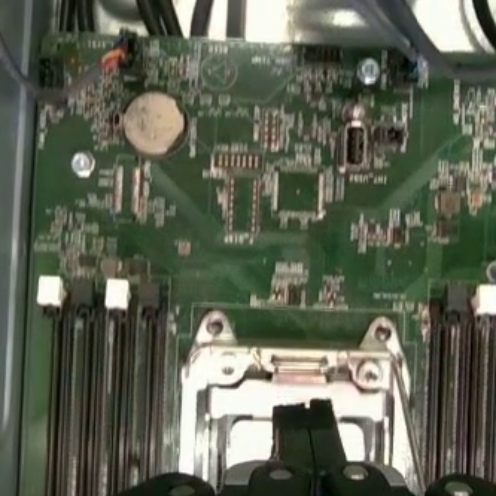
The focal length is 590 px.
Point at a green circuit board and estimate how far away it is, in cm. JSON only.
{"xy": [319, 203], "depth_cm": 19.9}
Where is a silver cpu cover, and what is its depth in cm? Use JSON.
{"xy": [233, 382], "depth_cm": 19.0}
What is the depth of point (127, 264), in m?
0.196
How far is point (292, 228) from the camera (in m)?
0.198
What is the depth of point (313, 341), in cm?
19.7
